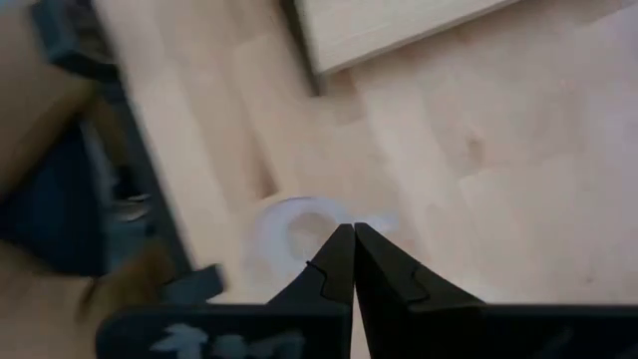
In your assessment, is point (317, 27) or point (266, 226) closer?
point (317, 27)

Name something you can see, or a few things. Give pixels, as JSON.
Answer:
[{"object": "clear cup", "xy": [289, 231]}]

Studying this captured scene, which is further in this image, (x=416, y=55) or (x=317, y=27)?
(x=416, y=55)

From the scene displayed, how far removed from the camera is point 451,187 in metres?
0.27

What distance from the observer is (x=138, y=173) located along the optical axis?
28.0cm

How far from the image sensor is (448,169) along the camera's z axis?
270 mm

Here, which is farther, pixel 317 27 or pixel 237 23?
pixel 237 23

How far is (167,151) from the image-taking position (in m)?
0.28

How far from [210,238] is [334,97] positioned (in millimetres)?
162

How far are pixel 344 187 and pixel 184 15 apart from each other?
20.5cm

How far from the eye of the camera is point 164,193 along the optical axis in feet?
0.92

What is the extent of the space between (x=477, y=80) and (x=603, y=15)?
11.6 cm

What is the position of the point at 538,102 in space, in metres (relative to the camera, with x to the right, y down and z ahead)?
(0.183, -0.067, 0.267)

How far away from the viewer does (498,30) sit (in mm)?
268

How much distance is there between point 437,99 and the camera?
27.0cm

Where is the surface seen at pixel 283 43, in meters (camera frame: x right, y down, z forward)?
(-0.031, -0.119, 0.276)

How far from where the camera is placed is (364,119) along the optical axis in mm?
273
